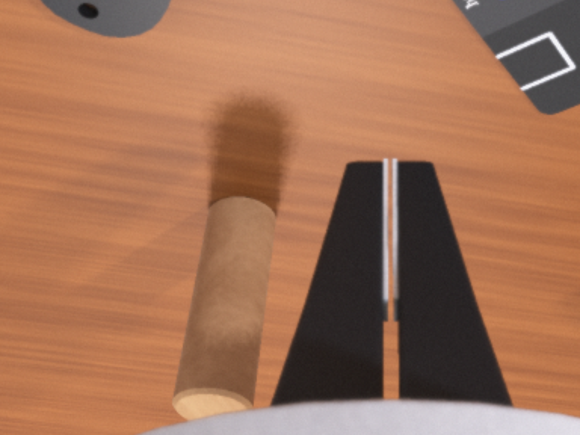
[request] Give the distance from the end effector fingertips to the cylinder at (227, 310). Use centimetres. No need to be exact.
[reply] 7
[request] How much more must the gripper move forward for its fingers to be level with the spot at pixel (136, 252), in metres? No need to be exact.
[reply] 0.04
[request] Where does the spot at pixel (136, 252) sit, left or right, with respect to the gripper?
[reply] left
